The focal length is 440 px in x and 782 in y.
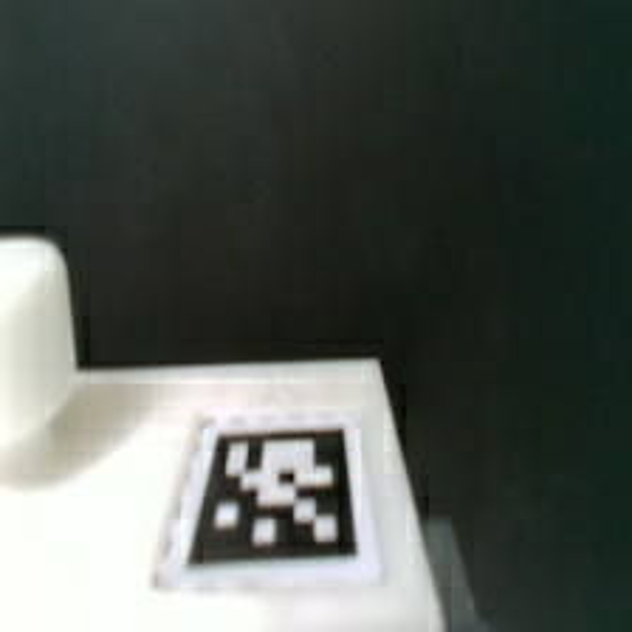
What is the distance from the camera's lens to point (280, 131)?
9.8 centimetres

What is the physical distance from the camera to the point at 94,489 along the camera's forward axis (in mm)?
64

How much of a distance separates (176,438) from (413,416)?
0.057 metres

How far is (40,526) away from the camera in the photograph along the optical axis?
0.059 meters

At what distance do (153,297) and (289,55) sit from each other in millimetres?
43

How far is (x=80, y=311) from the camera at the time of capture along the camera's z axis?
10.2 cm

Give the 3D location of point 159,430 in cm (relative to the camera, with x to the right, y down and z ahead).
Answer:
(-2.6, 1.1, 7.3)

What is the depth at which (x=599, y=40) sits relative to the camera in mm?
97

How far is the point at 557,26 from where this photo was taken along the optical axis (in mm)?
97

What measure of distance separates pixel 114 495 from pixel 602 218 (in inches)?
4.09

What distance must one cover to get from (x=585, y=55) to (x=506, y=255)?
2.9 centimetres

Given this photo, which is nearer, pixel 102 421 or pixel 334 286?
pixel 102 421

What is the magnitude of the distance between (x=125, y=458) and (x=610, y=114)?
106 mm

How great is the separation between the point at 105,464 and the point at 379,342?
5.9cm

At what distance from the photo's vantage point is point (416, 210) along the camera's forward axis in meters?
0.100

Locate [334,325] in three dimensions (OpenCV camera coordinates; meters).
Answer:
(0.003, 0.002, 0.103)

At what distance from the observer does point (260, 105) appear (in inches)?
3.83

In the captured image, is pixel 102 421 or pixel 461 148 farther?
pixel 461 148

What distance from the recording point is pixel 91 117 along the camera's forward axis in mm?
97

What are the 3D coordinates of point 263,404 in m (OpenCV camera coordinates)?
(-0.010, 0.009, 0.078)

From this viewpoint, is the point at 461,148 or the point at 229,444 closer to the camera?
the point at 229,444
